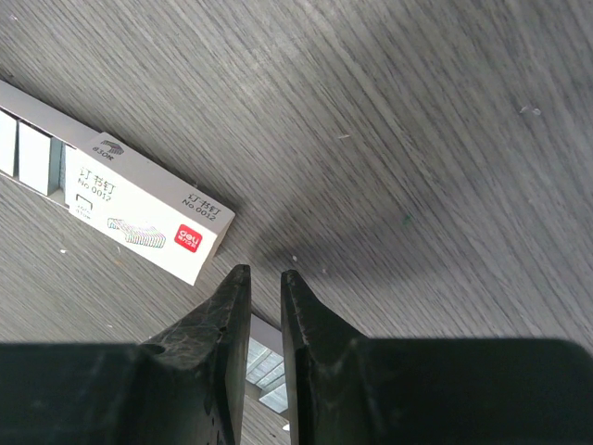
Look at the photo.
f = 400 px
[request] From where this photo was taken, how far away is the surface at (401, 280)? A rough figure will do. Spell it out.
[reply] Fourteen centimetres.
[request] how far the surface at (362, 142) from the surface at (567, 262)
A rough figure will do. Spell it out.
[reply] Seven centimetres.
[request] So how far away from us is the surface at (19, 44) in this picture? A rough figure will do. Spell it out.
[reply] Thirteen centimetres.
